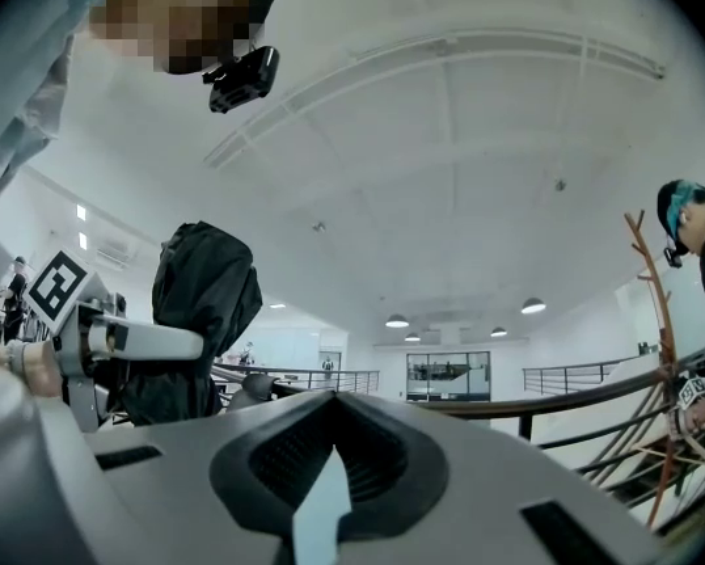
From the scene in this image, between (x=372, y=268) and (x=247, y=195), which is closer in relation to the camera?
(x=247, y=195)

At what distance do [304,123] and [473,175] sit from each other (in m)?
2.50

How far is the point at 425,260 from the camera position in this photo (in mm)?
4701

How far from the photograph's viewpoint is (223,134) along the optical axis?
1833mm

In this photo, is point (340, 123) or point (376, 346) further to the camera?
point (376, 346)

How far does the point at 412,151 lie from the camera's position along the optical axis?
94.37 inches

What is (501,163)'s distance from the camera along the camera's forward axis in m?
2.33

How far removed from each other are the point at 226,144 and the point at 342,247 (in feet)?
9.68

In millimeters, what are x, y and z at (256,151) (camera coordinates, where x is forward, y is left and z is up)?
(2288, 1296, 1836)

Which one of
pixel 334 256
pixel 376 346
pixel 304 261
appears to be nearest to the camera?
pixel 304 261

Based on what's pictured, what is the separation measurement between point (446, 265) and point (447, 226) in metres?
1.41

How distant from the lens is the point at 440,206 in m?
3.26

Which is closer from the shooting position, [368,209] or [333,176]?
[333,176]

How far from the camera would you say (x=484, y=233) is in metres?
3.72

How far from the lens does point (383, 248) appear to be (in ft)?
14.47

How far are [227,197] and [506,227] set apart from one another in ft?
16.58

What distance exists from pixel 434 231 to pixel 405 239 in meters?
0.61

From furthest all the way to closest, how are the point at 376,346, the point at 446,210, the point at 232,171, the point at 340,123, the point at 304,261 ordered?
the point at 376,346 > the point at 304,261 > the point at 446,210 > the point at 232,171 > the point at 340,123

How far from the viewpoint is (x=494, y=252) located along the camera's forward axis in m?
4.17

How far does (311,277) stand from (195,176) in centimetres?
272.8

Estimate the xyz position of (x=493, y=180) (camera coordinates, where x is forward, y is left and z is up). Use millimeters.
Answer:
(2620, -2232, 1625)

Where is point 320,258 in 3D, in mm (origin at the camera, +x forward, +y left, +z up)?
(4281, 701, 522)

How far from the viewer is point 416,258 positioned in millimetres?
4689
